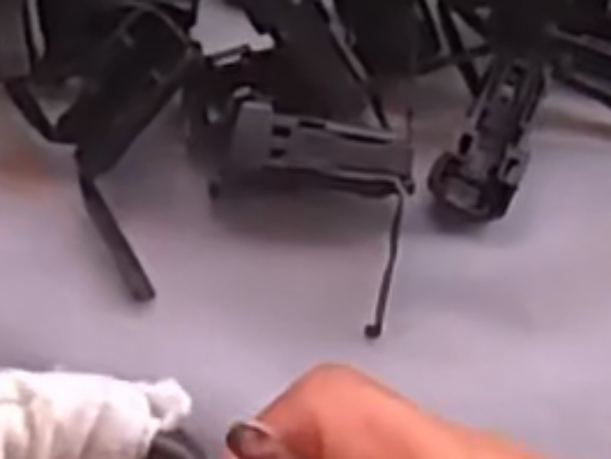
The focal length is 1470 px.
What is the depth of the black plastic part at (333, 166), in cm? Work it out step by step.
Opposite edges: (209, 181), (402, 233)
Actual span: about 5.0 cm
Apparent span = sqrt((402 - 209)^2 + (233 - 181)^2) = 200 px
Depth = focal length * actual span / apparent span = 1470 * 5.0 / 200 = 36.8 cm
